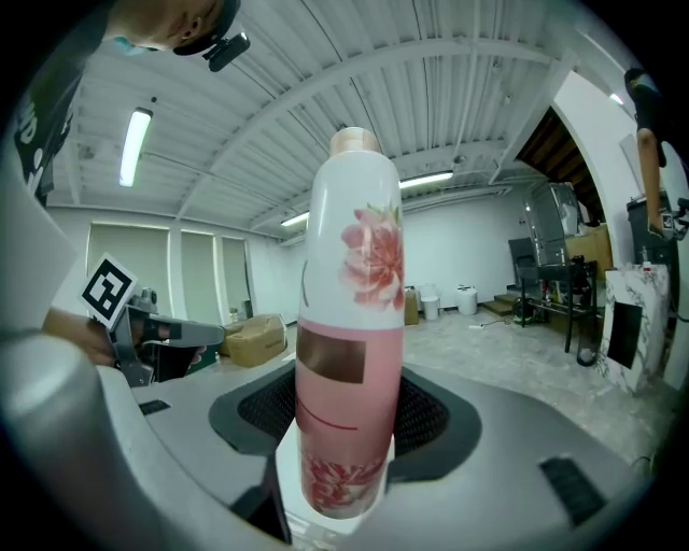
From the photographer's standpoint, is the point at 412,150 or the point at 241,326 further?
the point at 241,326

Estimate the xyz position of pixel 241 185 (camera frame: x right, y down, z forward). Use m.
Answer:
(-1.660, -1.419, 2.160)

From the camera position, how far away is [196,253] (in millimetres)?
2576

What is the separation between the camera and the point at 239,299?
3317mm

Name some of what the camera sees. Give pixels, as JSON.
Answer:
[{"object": "bottle", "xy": [351, 324]}]

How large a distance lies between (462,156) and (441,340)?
2.608 m

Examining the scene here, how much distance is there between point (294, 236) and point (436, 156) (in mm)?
3885

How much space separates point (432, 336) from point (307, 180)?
3239mm

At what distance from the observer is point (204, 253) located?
8.952 ft

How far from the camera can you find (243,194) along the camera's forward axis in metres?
2.425

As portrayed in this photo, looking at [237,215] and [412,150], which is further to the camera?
[237,215]

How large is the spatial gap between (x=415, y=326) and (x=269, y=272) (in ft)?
12.164

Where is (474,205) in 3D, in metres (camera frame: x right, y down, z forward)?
(2.976, -1.598, 3.012)

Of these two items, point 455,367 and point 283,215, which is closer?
point 455,367

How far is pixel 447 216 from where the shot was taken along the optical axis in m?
3.278

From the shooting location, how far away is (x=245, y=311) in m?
3.422

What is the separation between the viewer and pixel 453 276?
10.676ft

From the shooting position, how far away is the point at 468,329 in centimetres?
206.0
